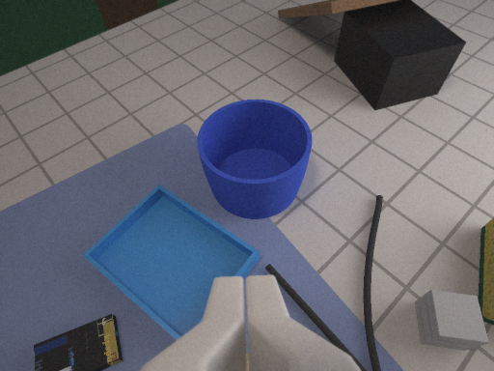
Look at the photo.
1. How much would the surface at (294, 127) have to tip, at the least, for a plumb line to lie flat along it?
2°.
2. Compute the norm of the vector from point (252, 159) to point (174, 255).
130 mm.
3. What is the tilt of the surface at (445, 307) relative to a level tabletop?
0°.
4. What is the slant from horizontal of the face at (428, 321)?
90°.
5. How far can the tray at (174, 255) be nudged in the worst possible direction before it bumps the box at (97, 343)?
16 mm.
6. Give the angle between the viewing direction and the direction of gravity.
36°.
